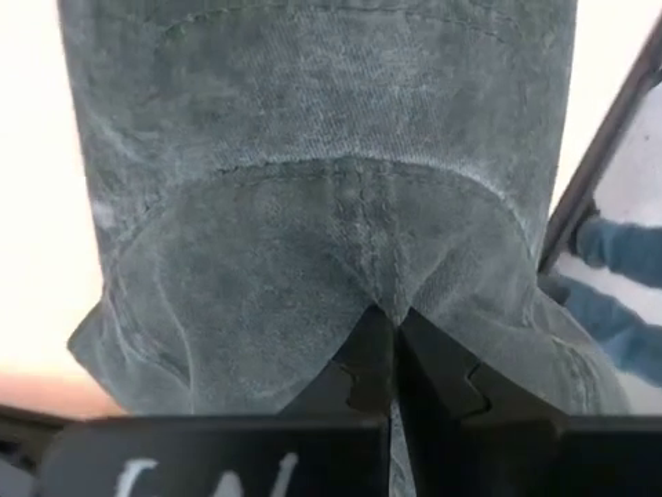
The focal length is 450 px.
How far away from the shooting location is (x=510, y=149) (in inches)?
4.80

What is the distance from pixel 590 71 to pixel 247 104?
0.24m

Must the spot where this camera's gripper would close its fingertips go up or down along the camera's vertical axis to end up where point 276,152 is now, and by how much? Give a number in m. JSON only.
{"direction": "up", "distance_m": 0.044}

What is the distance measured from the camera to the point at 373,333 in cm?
8.8

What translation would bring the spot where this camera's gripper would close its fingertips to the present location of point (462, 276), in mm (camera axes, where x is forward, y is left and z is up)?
(5, -18, 13)

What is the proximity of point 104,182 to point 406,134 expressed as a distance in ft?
0.29

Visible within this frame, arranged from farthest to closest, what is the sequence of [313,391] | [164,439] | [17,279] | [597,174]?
[597,174] > [17,279] > [313,391] > [164,439]

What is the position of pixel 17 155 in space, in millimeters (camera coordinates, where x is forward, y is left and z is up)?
(206, 140, 42)

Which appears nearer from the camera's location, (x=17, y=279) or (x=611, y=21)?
(x=17, y=279)

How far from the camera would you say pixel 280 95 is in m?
0.11

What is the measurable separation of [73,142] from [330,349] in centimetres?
17.0

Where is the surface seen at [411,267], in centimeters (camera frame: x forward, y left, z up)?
(10.7, -2.0, -0.5)

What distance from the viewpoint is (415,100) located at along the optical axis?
0.354 feet

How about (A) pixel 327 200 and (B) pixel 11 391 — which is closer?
(A) pixel 327 200

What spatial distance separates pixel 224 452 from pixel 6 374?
0.26 meters

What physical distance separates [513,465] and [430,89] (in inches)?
3.53

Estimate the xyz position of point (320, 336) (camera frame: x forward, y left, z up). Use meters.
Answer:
(0.112, 0.002, -0.022)

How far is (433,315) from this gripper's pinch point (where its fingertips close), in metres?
0.01

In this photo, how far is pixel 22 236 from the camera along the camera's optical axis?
216 millimetres

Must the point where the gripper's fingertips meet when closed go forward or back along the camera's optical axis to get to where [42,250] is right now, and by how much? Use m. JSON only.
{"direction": "forward", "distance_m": 0.111}

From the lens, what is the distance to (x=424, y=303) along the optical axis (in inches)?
4.33

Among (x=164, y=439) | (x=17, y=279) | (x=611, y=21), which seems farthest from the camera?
(x=611, y=21)

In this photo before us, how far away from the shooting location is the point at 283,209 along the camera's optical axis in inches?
4.38

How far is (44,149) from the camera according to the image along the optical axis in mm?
208

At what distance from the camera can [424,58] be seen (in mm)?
107

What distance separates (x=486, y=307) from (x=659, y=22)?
25.6cm

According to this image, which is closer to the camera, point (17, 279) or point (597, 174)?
point (17, 279)
